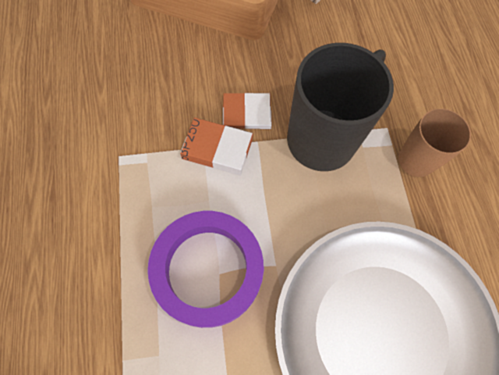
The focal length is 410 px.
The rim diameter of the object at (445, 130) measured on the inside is 4.7 cm.
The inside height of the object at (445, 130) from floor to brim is 6.5 cm.
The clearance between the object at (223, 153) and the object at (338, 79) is 3.8 cm.
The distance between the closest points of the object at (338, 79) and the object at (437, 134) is 4.1 cm.
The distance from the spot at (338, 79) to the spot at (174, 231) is 22.5 cm.
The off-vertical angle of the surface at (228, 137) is 90 deg.
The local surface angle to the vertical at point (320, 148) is 2 deg.
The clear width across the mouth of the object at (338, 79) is 7.8 cm.
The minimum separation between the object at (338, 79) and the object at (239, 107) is 1.9 cm.
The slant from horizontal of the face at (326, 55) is 89 deg.
